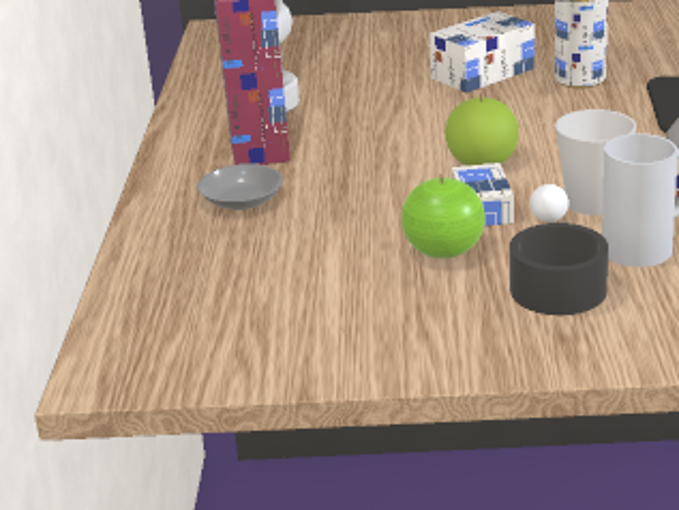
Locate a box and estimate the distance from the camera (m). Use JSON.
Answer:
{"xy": [489, 191], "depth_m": 1.391}

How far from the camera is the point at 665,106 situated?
63.54 inches

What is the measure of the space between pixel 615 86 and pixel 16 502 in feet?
2.90

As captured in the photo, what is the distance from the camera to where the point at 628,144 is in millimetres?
1312

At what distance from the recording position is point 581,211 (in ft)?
4.61

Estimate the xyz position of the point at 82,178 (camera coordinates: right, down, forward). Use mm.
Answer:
(-310, -92, 1652)

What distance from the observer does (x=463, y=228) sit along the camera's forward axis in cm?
130.3

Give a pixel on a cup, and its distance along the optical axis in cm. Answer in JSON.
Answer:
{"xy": [587, 155], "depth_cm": 136.0}

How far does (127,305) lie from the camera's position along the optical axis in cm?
130.9

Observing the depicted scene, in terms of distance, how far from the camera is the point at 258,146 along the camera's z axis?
155.3 cm

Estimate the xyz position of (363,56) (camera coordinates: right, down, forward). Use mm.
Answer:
(33, -273, 1851)

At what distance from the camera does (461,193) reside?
130.9cm

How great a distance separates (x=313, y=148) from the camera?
1.60 metres

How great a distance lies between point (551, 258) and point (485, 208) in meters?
0.11
